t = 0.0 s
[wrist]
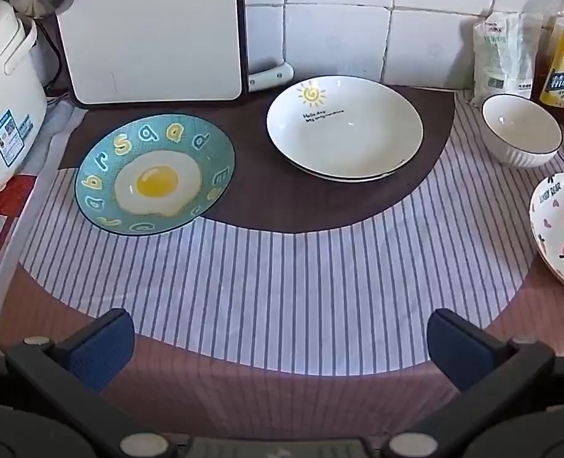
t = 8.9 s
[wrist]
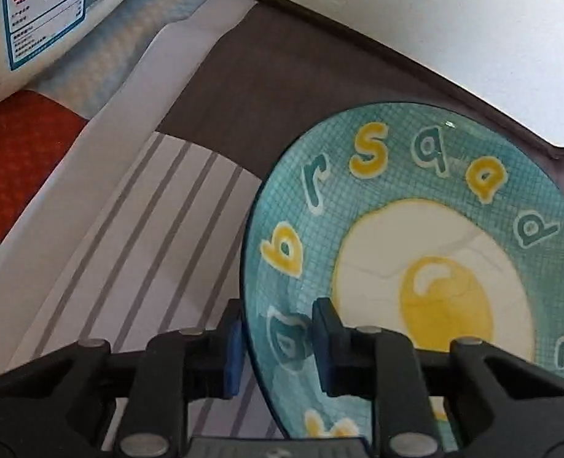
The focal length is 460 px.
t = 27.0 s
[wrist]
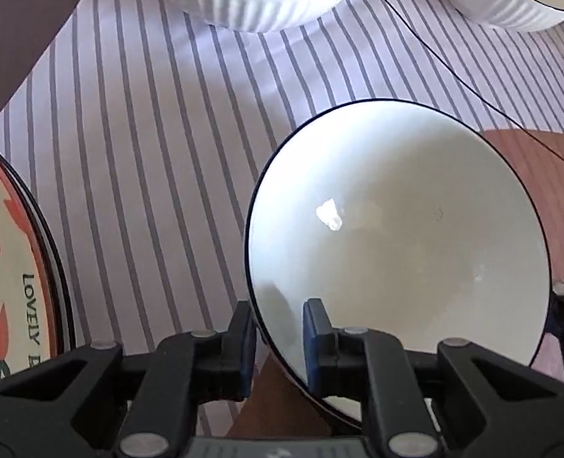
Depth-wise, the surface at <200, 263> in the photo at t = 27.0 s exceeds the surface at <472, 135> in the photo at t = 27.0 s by 1.3 in.
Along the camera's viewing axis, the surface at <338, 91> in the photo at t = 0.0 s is 25.0 in out.
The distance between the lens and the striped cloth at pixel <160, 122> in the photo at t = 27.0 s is 8.3 in.
